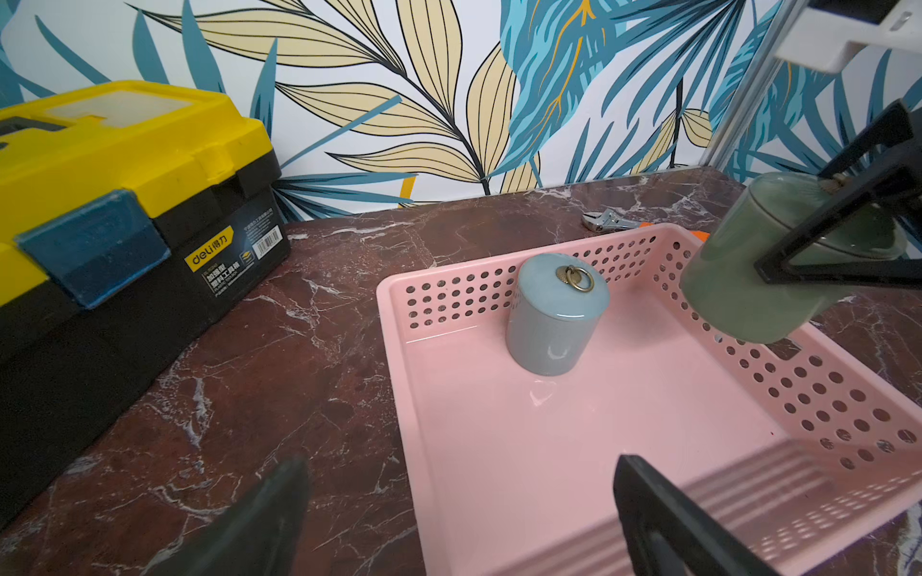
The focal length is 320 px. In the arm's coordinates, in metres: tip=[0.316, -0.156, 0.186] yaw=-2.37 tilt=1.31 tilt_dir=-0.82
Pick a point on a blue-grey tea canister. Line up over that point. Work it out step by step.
Blue-grey tea canister: at (556, 319)
Where the gripper would land: (447, 549)
Gap right in the picture ≈ 0.084 m
Gap up in the picture ≈ 0.141 m
Picture right, in the arm's axes = (cos(yaw), sin(yaw)) = (cos(-2.37), sin(-2.37)) = (-0.717, -0.697)
Picture up, in the arm's axes = (-sin(yaw), cos(yaw)) = (0.697, -0.717)
Move = gap right · picture right + gap up · picture up = 0.084 · (-0.717, -0.697) + 0.141 · (0.697, -0.717) = (0.038, -0.160) m
Goal = tip + move = (0.316, -0.156) + (0.038, -0.160) = (0.354, -0.316) m
Length of the move = √(0.038² + (-0.160)²) = 0.164 m
Lined up already (within 0.02 m)? 0.164 ≥ 0.02, so no
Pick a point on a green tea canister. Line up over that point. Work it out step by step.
Green tea canister: at (738, 299)
Where the gripper would land: (447, 549)
Gap right in the picture ≈ 0.196 m
Gap up in the picture ≈ 0.124 m
Picture right, in the arm's axes = (cos(yaw), sin(yaw)) = (cos(-2.37), sin(-2.37)) = (-0.717, -0.697)
Picture up, in the arm's axes = (-sin(yaw), cos(yaw)) = (0.697, -0.717)
Move = gap right · picture right + gap up · picture up = 0.196 · (-0.717, -0.697) + 0.124 · (0.697, -0.717) = (-0.054, -0.226) m
Goal = tip + move = (0.316, -0.156) + (-0.054, -0.226) = (0.262, -0.382) m
Length of the move = √((-0.054)² + (-0.226)²) = 0.232 m
Lined up already (within 0.02 m)? 0.232 ≥ 0.02, so no
